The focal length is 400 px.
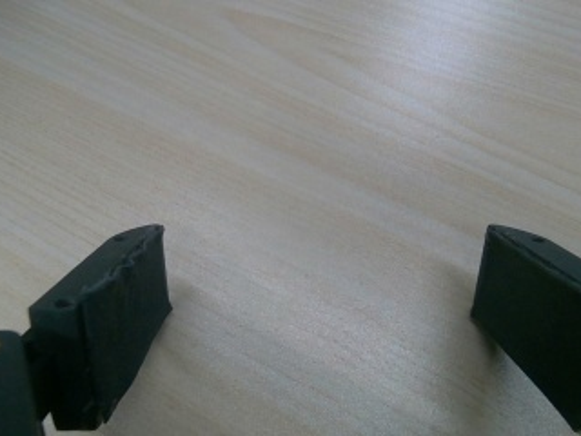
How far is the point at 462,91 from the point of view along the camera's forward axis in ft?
0.477

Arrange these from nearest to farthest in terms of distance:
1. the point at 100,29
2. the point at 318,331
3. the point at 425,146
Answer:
the point at 318,331 < the point at 425,146 < the point at 100,29

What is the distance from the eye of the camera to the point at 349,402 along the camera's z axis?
0.096 m

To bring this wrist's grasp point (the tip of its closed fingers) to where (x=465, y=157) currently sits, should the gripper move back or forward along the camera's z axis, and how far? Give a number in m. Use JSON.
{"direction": "forward", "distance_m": 0.019}

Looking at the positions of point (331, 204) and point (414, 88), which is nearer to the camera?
point (331, 204)

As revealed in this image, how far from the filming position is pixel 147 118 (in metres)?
0.137

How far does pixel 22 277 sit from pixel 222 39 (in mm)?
111

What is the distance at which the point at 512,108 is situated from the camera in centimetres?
14.2

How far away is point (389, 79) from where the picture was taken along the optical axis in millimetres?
148

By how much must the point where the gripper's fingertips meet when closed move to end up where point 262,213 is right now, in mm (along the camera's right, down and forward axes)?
(-16, -8, 8)

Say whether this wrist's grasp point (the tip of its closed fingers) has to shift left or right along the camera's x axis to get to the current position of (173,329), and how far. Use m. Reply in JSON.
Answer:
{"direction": "left", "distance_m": 0.038}

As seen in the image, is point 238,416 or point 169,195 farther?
point 169,195

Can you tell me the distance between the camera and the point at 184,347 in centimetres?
10.2

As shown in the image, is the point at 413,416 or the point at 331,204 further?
the point at 331,204

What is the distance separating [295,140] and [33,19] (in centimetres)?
12.5

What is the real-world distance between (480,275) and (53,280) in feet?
0.363

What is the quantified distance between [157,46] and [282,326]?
0.119 m

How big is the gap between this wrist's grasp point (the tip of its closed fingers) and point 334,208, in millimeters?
15

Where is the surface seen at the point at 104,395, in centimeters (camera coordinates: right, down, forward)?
(-3.1, 2.9, 6.5)

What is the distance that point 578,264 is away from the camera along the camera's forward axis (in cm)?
7.0

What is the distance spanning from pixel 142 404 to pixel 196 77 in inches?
4.35

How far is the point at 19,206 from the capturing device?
0.393 ft

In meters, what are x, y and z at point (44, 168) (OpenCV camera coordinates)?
(-0.080, -0.016, 0.127)

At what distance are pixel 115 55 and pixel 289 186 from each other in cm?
9.0

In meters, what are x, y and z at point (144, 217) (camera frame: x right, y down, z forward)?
(-0.044, 0.000, 0.119)

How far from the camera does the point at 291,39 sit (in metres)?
0.157

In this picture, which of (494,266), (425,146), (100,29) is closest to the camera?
(494,266)
